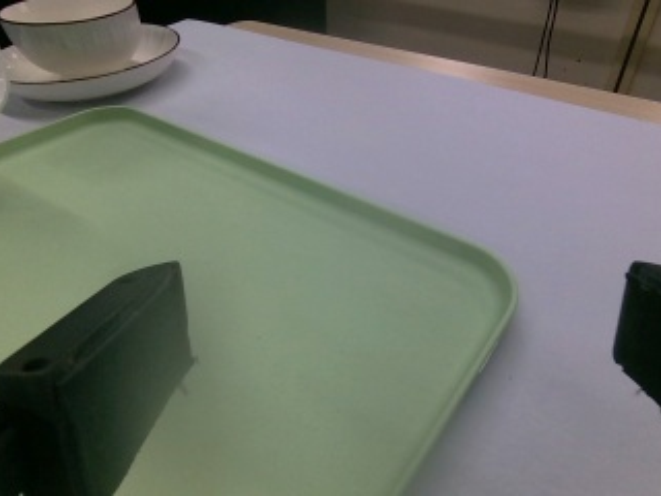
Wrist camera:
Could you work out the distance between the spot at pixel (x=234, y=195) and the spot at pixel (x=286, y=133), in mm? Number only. 92
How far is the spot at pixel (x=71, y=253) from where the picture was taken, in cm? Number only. 26.3
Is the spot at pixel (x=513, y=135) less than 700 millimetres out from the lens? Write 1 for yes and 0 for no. 1
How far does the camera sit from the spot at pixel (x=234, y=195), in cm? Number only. 29.5
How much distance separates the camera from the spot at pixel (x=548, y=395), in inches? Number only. 6.9
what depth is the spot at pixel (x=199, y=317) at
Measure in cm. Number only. 22.0
